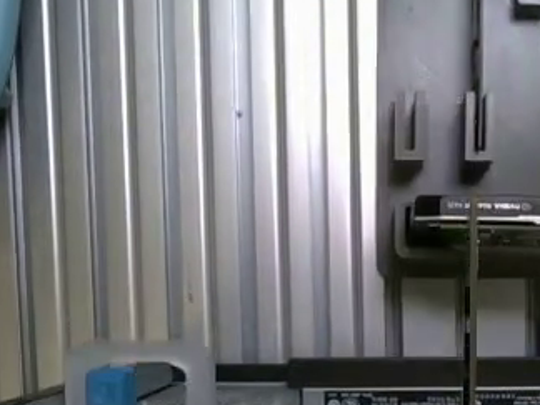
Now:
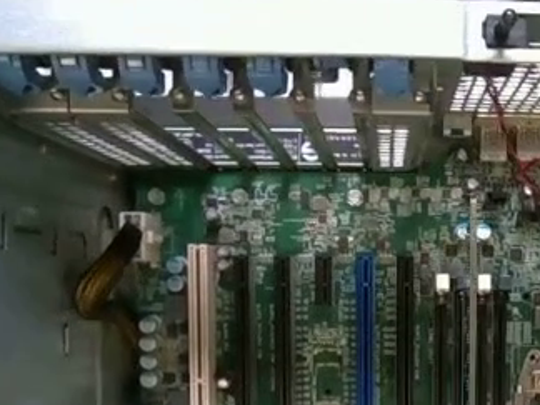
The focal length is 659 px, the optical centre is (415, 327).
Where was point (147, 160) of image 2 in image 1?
out of view
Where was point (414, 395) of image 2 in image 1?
out of view
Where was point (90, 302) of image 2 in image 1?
out of view
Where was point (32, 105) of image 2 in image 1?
out of view
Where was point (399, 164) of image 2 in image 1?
out of view
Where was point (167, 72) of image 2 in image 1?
out of view
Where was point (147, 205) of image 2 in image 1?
out of view
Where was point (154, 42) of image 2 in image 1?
out of view
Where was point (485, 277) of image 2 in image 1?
out of view
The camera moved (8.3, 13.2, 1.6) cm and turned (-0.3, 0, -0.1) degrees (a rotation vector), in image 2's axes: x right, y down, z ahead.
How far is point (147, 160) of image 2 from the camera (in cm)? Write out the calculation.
Match in image 1: out of view, so can't triangulate
Estimated depth ≈ 30.7 cm
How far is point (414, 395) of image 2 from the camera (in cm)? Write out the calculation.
Match in image 1: out of view, so can't triangulate
Estimated depth ≈ 33.7 cm
